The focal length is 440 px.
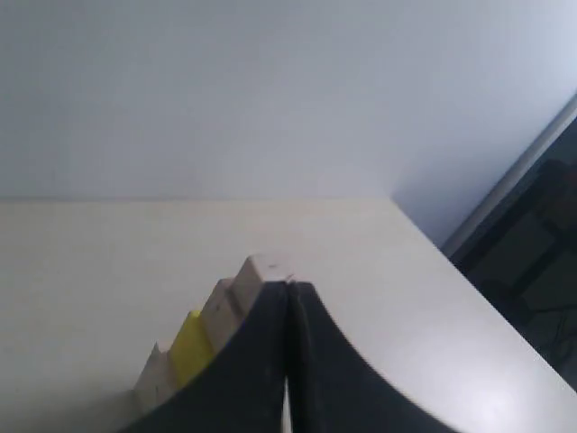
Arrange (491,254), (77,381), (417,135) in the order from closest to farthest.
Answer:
(77,381) → (417,135) → (491,254)

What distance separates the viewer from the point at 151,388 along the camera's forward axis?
16.93 inches

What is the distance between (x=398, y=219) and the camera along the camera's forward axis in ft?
3.504

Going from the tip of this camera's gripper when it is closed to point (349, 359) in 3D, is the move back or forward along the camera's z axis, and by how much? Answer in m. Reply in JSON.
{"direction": "back", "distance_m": 0.040}

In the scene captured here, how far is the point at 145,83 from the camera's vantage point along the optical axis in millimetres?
561

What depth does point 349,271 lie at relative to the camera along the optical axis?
2.651ft

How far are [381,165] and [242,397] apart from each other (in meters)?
0.962

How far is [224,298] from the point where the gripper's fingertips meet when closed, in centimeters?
25.5

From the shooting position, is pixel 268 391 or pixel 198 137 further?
pixel 198 137

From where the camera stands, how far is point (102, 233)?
61.3 cm

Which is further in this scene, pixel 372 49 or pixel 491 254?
pixel 491 254

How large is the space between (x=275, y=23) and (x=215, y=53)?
0.091 m

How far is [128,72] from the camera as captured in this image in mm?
539

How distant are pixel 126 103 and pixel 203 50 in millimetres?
119

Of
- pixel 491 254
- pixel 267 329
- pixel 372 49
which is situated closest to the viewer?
pixel 267 329

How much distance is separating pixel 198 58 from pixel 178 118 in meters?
0.093

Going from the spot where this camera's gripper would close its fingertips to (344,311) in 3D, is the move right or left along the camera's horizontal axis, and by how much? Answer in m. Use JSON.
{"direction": "right", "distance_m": 0.091}

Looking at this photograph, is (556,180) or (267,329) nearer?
(267,329)

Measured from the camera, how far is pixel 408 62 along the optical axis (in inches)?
31.56

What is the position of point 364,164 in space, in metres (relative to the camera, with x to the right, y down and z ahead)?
(0.168, -0.069, 0.959)

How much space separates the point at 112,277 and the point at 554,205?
259.0 centimetres

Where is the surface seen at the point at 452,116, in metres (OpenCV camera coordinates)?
(0.375, -0.181, 1.011)

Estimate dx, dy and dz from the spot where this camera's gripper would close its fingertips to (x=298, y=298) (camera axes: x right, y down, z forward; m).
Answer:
(0.001, -0.008, -0.016)

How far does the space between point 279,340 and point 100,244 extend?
0.568 meters

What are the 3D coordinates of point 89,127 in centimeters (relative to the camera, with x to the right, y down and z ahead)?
(-24.8, -8.7, 56.3)

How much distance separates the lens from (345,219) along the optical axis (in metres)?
0.952

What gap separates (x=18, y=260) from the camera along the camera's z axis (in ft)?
1.716
